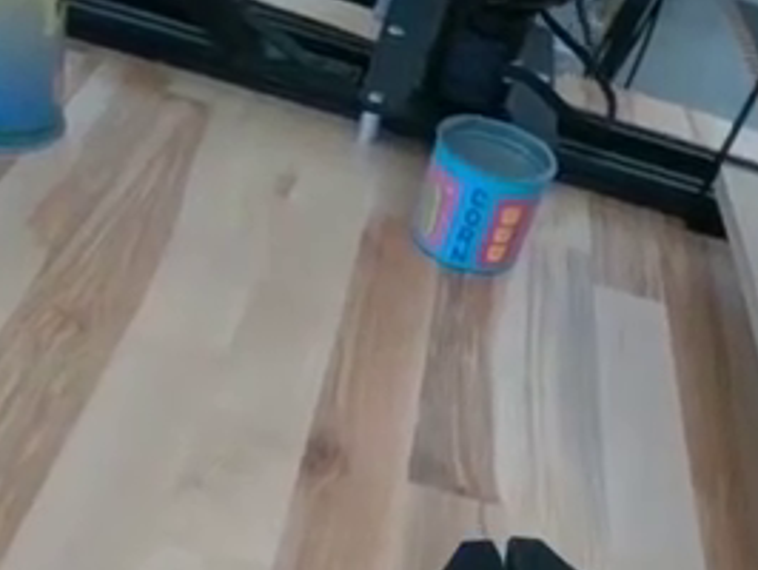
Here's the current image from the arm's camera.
Looking at the picture, what's the actual width of the small blue can at x=494, y=163?
approx. 6.0 cm
